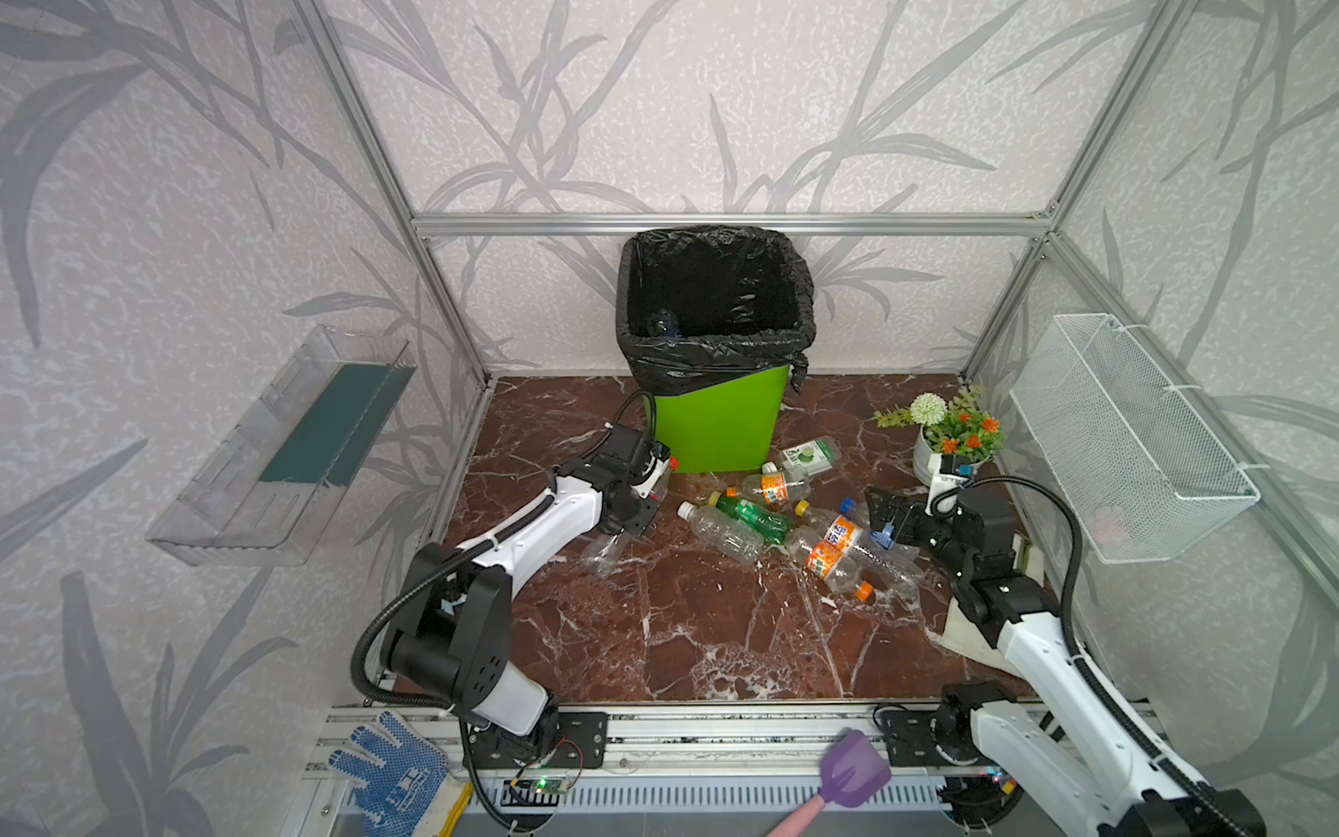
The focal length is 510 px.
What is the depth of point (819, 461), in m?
1.04
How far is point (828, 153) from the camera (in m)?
0.90
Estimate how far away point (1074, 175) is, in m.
0.90
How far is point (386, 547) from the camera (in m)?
0.92
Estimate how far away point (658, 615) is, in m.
0.88
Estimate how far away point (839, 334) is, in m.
1.21
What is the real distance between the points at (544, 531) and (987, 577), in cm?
52.7
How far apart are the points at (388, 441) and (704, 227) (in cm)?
69.6
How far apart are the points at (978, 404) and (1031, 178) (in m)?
0.51
